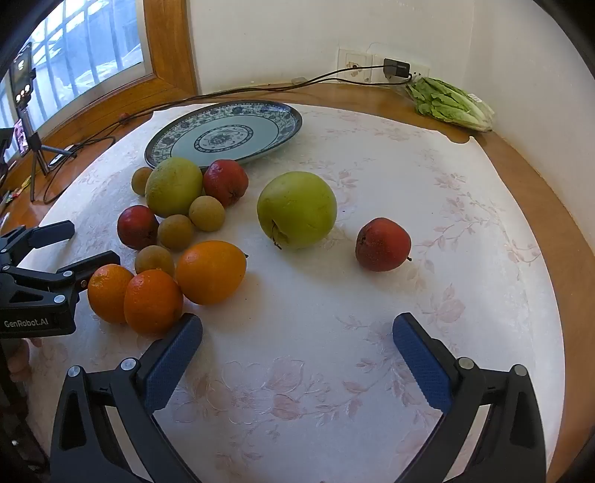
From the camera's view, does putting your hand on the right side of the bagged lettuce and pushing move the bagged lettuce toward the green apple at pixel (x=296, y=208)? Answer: yes
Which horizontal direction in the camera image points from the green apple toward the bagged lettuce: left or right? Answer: right
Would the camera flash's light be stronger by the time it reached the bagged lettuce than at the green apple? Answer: no
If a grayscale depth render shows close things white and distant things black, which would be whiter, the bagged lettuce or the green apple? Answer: the green apple
